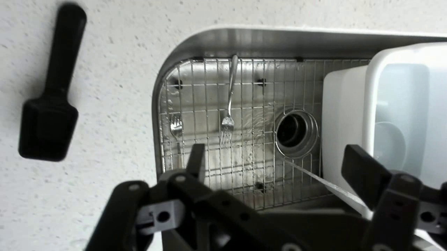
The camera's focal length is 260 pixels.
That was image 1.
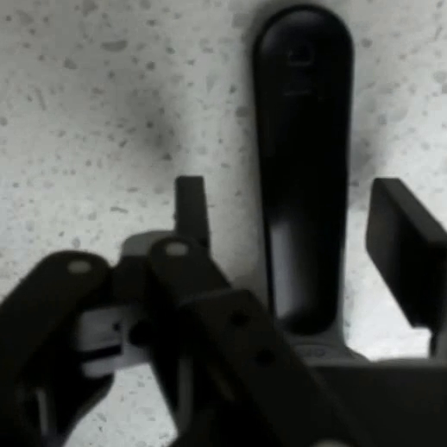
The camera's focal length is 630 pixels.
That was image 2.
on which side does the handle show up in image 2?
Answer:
right
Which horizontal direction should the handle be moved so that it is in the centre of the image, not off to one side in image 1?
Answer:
right
